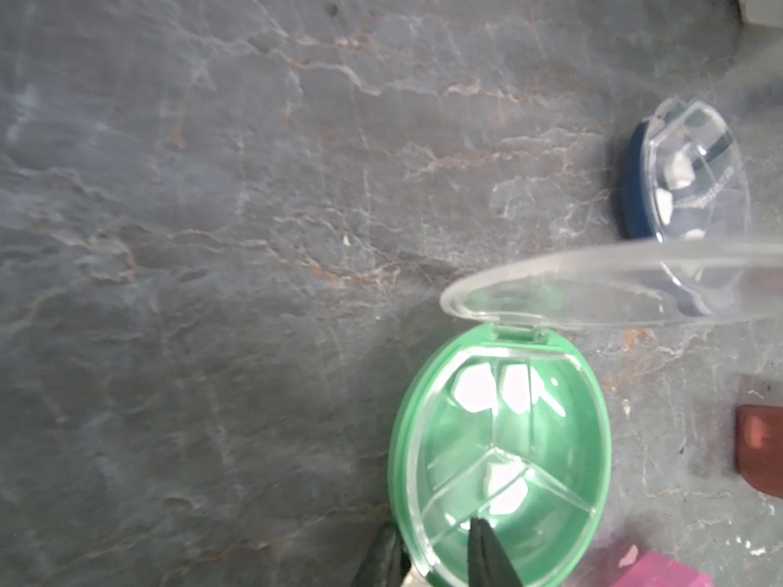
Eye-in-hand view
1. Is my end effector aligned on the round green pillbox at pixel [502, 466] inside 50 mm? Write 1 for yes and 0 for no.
1
